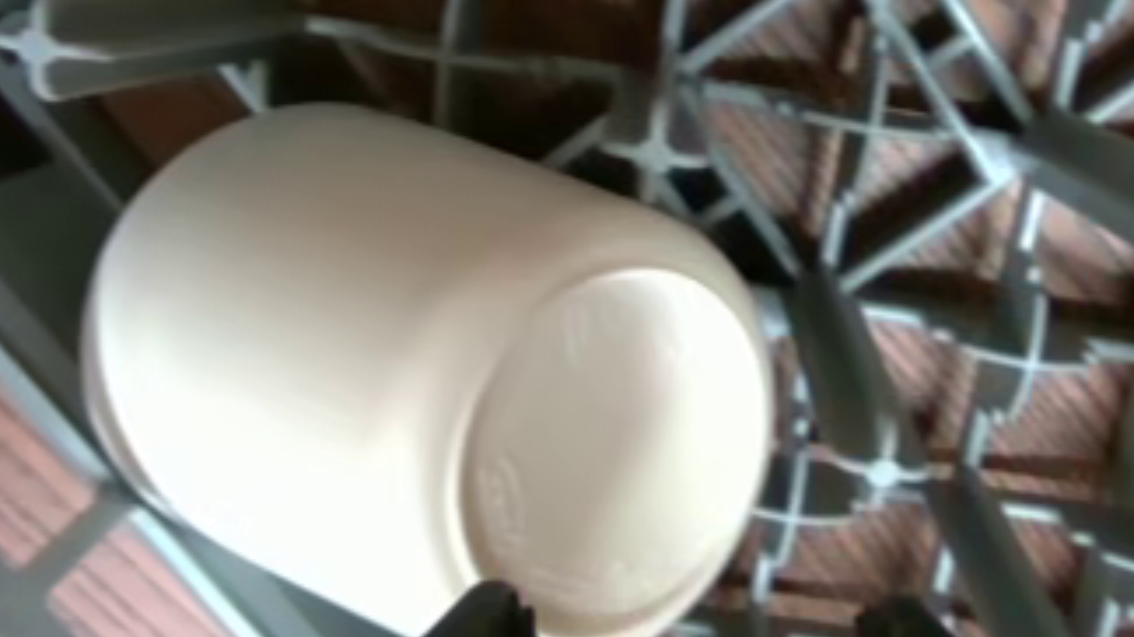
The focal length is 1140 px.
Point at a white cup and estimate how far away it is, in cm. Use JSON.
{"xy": [428, 348], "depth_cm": 12.6}
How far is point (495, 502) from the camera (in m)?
0.127
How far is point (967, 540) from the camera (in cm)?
21.1
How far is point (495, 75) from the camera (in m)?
0.220
